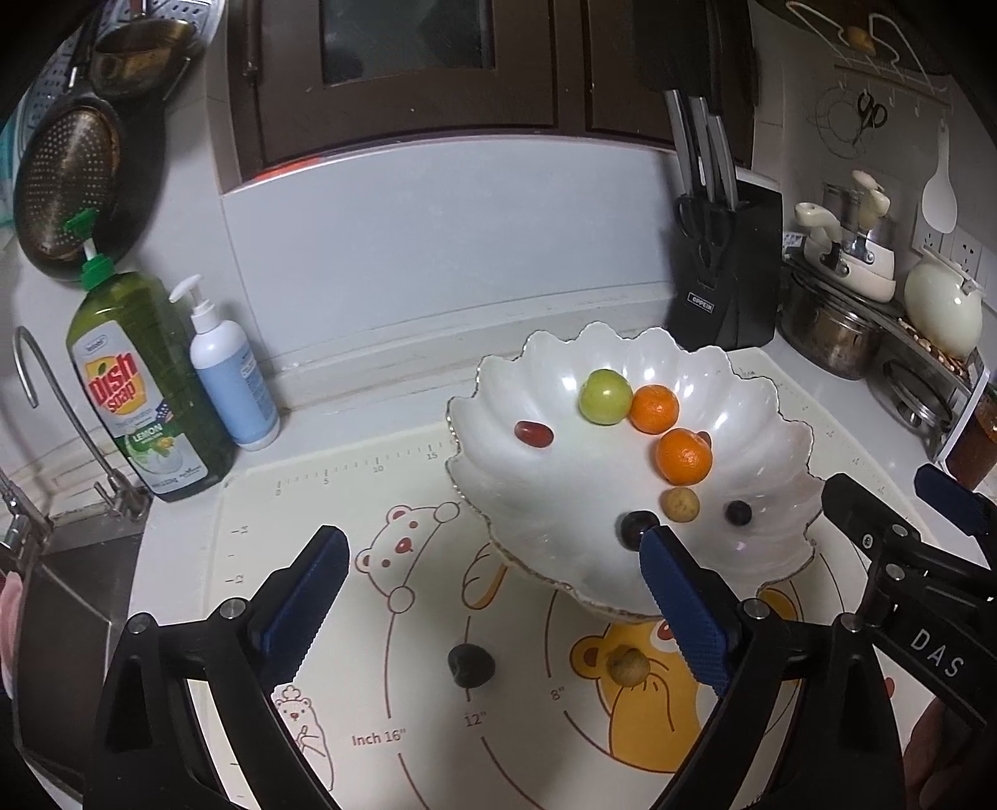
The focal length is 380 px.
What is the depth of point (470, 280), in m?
0.395
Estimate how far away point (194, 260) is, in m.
0.264
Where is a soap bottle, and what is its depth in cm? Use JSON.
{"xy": [223, 358], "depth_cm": 27.4}
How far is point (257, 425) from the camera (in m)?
0.329
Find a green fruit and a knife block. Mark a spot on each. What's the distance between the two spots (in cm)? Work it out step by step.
Green fruit: pixel (607, 395), depth ≈ 31.5 cm
Knife block: pixel (728, 316), depth ≈ 38.7 cm
Offset in the image plane ≈ 21.4 cm
Depth offset = 38.7 − 31.5 = 7.2 cm
Total distance = √(offset in the image plane² + depth offset²) = √(21.4² + 7.2²) = 22.6 cm
